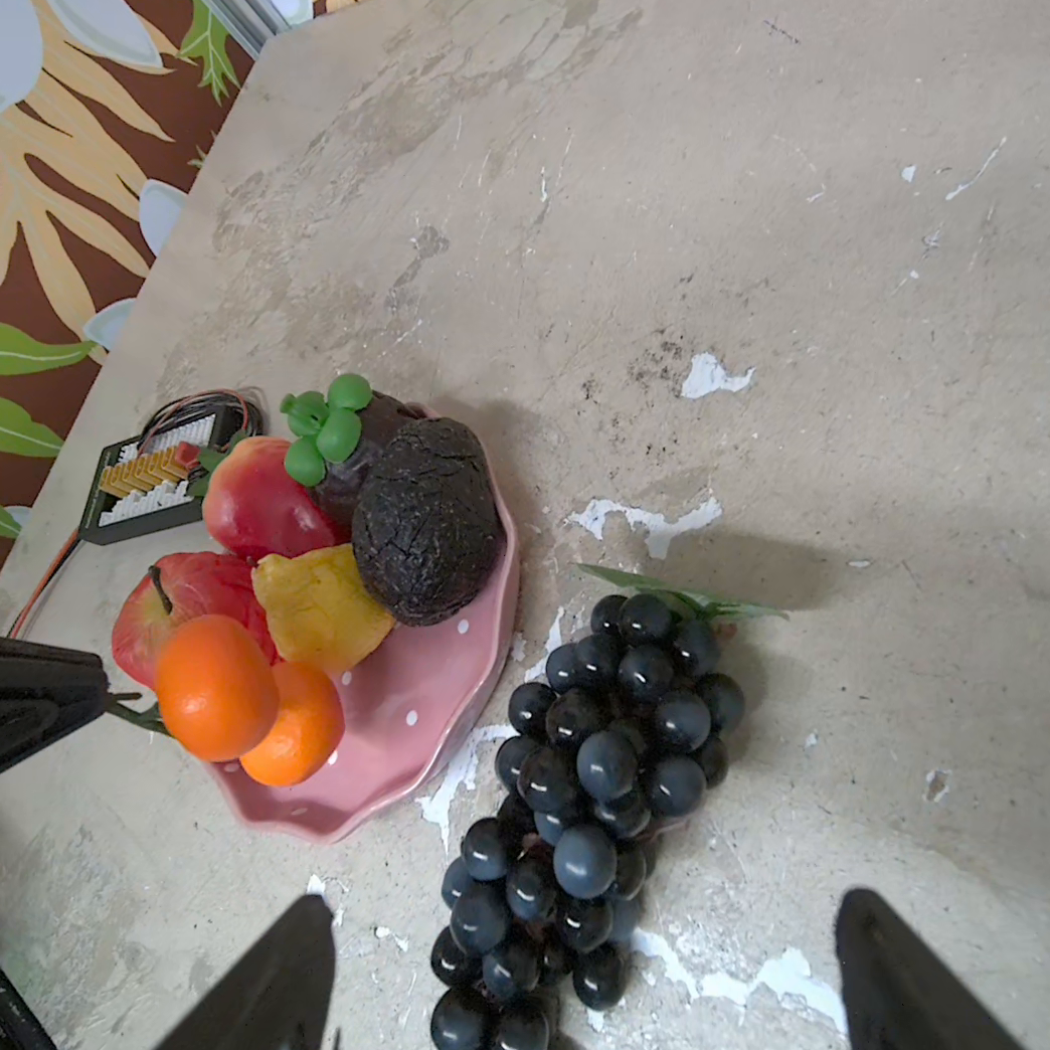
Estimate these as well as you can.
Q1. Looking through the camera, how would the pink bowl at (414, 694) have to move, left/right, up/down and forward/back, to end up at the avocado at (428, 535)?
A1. 0.6 inches to the right, 2.5 inches up, 1.6 inches back

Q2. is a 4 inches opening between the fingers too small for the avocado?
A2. no

